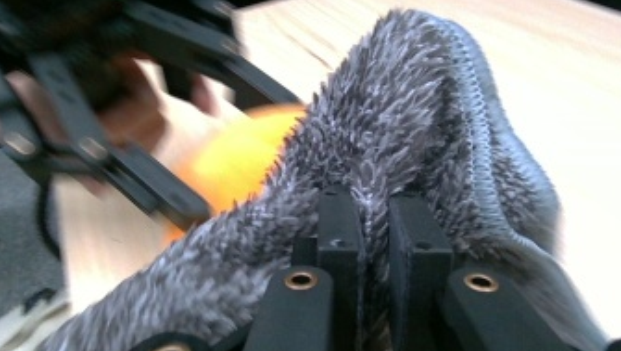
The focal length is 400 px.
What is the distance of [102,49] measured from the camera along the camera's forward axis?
178mm

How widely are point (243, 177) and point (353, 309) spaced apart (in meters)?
0.069

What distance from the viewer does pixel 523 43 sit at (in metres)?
0.415

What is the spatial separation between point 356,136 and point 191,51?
0.118 metres

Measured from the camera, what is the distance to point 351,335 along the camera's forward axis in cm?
7.0

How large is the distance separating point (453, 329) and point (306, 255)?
0.030 m

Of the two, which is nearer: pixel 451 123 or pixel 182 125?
pixel 451 123

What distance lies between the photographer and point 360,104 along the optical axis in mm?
85

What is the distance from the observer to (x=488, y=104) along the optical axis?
8.6cm

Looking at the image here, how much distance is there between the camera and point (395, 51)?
0.286ft

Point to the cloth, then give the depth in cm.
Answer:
[414,140], 8.2 cm

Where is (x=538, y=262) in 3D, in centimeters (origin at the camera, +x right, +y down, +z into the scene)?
(5.0, 1.9, 8.5)

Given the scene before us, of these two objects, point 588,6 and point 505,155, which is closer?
point 505,155

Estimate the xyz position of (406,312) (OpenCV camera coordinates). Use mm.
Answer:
(17, 24, 70)

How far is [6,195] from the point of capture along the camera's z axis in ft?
4.388

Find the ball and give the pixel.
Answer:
(240,153)

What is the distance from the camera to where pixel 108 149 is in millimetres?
142

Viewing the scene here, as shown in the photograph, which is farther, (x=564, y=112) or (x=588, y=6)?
(x=588, y=6)

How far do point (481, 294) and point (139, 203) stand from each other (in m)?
0.119
